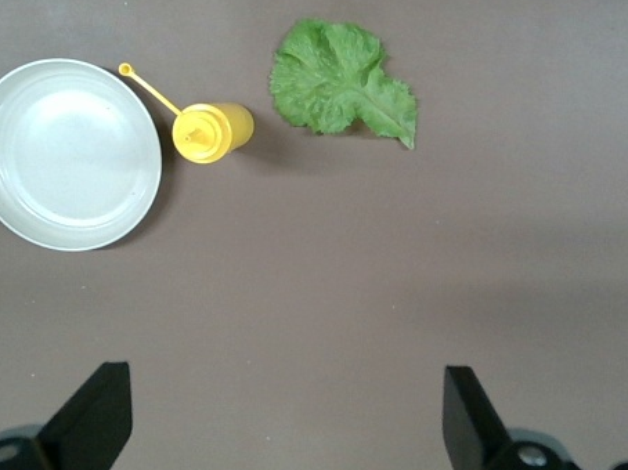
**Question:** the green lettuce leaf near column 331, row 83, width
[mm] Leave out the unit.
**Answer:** 141

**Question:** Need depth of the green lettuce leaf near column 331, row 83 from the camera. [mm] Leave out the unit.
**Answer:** 547

